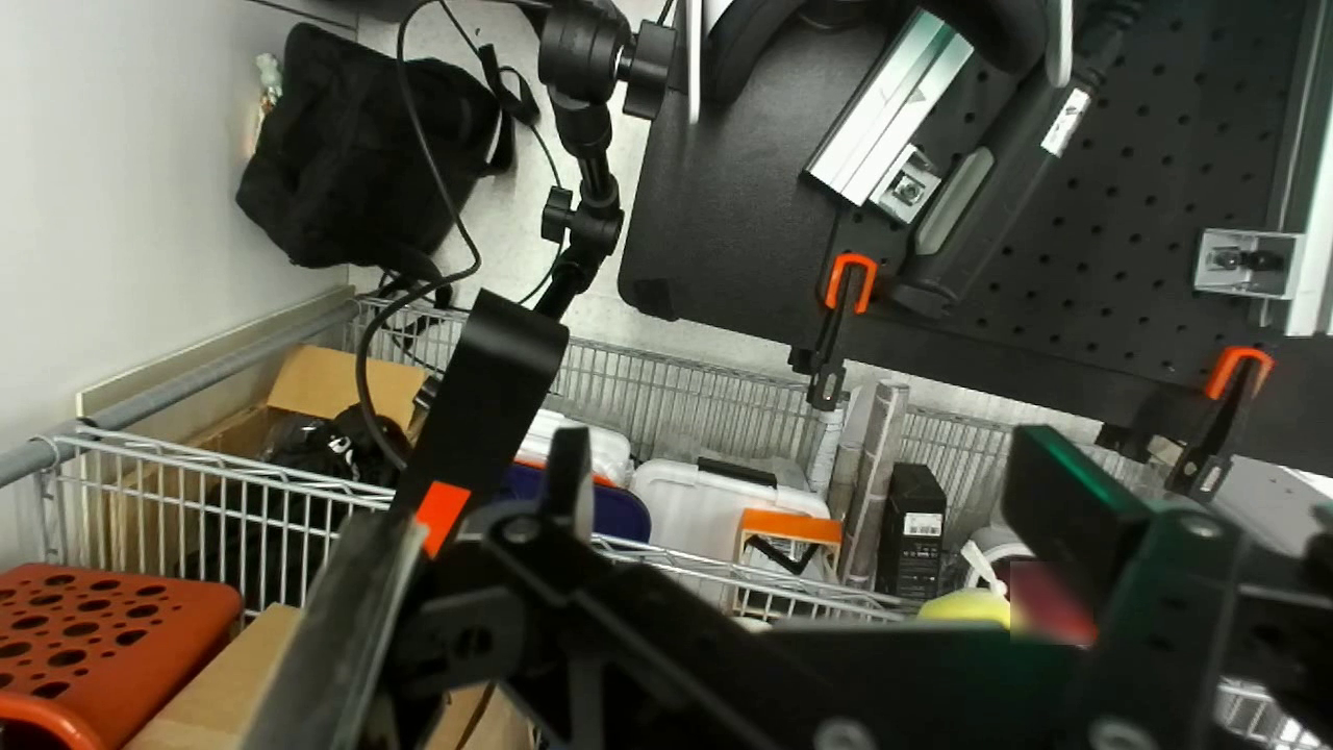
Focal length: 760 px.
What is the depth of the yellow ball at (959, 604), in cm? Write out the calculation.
Actual size ≈ 6.5 cm
Edge pixels: (926, 601), (1010, 610)
Apparent size = √((1010 - 926)² + (610 - 601)²) = 84 px
Depth = focal length × actual size / apparent size = 760 × 6.5 / 84 = 58.8 cm
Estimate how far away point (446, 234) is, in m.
1.35
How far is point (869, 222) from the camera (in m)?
0.53
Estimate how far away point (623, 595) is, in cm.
9.2
